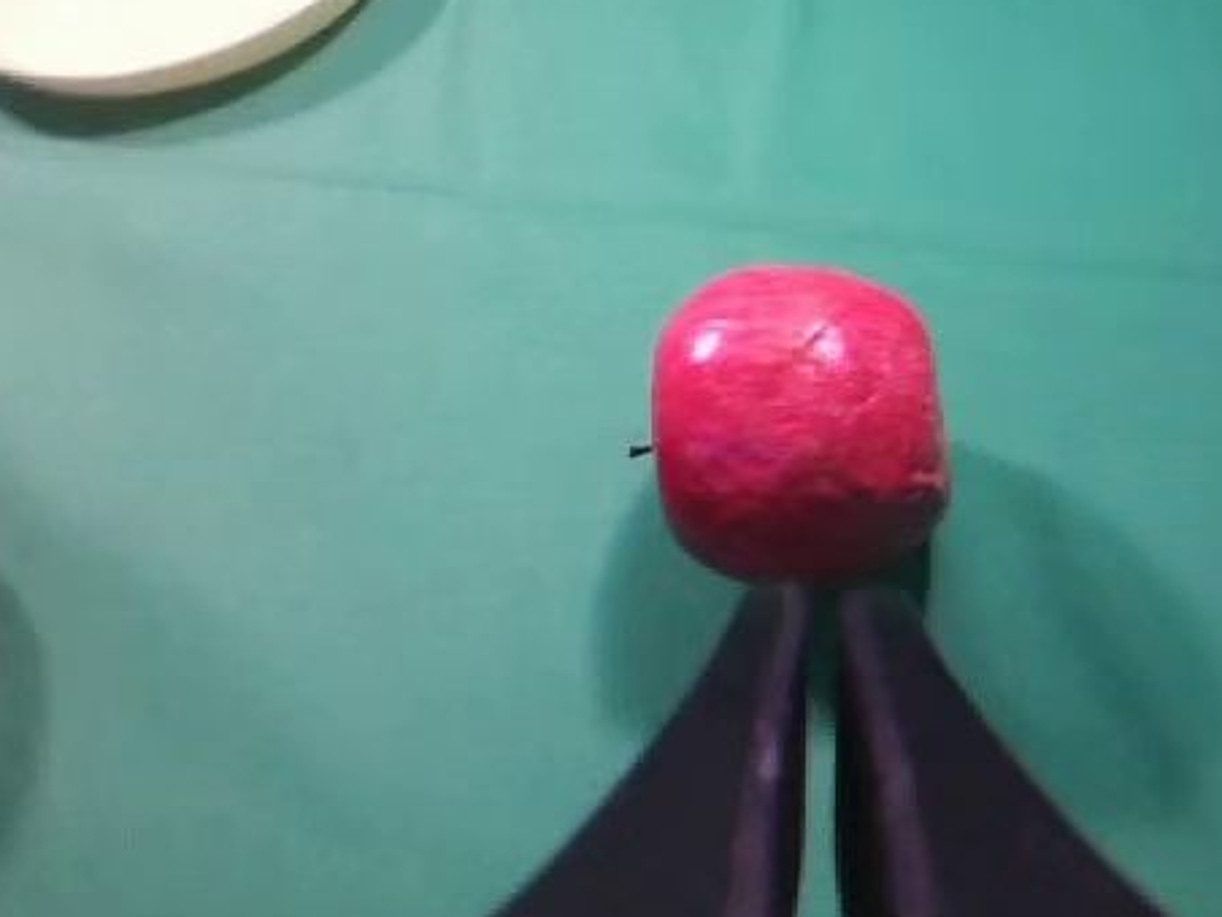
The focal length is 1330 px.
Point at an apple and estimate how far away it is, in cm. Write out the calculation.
Pixel: (798, 431)
Edge pixels: (652, 424), (942, 424)
Apparent span = 942 - 652 = 290 px
Actual span: about 6.6 cm
Depth = focal length * actual span / apparent span = 1330 * 6.6 / 290 = 30.3 cm
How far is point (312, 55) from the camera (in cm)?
47.0
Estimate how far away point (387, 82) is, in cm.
46.1
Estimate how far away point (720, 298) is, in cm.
31.5
